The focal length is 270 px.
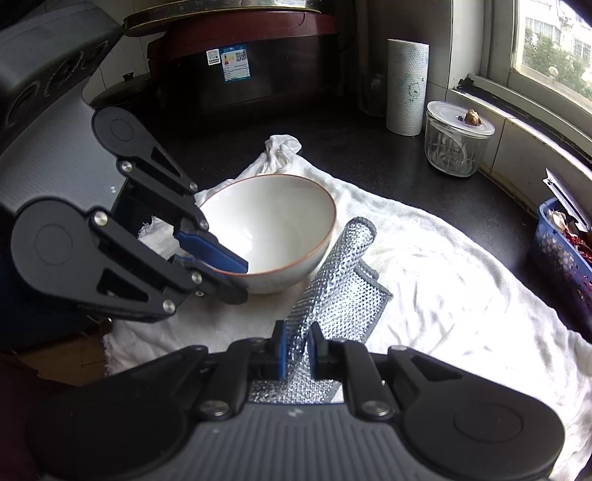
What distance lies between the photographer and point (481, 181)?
1.076 ft

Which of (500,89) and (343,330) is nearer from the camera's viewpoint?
(343,330)

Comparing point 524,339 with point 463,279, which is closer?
point 524,339

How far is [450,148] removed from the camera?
1.015ft

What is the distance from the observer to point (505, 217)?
275 mm

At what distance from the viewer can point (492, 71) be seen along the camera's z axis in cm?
30.9

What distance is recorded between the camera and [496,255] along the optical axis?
0.236 metres

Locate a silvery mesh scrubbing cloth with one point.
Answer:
[333,296]

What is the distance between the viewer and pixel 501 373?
6.15 inches

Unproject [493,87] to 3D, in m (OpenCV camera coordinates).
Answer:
(0.329, -0.286, 0.301)

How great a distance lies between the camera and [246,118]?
0.470 meters

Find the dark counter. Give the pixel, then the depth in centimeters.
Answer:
[370,155], 38.1 centimeters

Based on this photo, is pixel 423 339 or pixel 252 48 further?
pixel 252 48

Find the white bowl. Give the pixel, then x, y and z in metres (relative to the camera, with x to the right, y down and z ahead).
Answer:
(274, 222), at (-0.017, -0.029, 0.216)

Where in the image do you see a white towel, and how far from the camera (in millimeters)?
[426,266], 235 millimeters

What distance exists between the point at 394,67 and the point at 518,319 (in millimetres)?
413

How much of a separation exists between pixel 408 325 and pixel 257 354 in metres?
0.149

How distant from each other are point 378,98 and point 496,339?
486mm

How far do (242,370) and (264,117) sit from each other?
0.515 metres

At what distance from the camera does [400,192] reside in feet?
1.036

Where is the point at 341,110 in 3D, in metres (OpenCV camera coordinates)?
(0.098, -0.321, 0.526)
